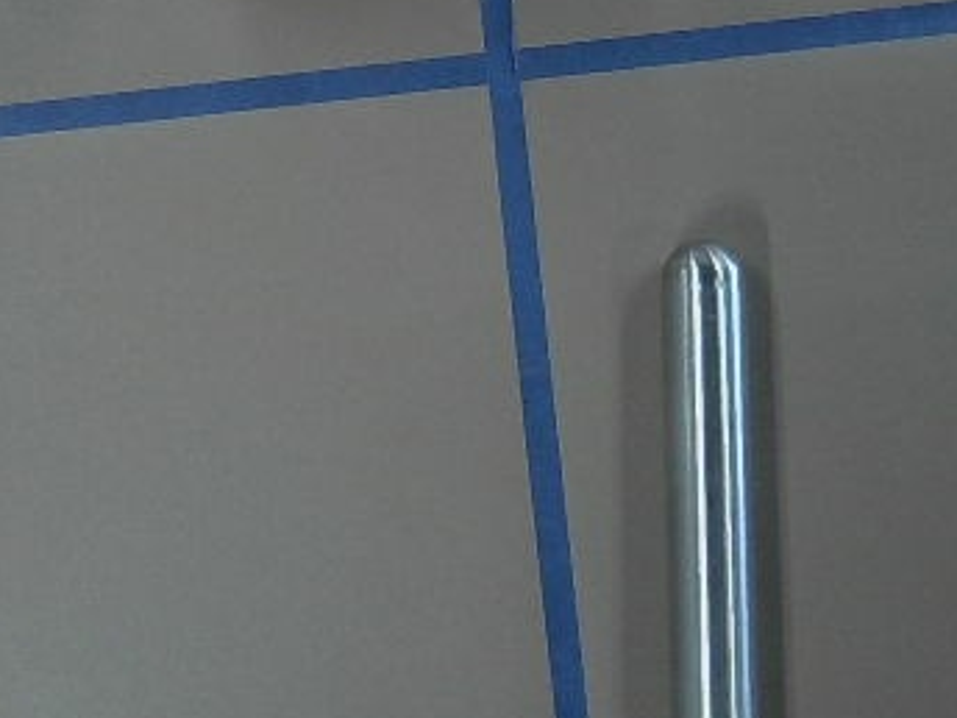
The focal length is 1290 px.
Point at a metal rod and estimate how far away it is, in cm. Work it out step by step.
Position in the image: (708, 301)
Edge pixels: (674, 557), (752, 556)
Span in pixels = sqrt((752 - 674)**2 + (557 - 556)**2) = 78 px
Actual span ~ 2.2 cm
Depth = focal length * actual span / span in pixels = 1290 * 2.2 / 78 = 36.4 cm
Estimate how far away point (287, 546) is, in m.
0.397
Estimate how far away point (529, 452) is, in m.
0.394
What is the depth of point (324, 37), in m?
0.399
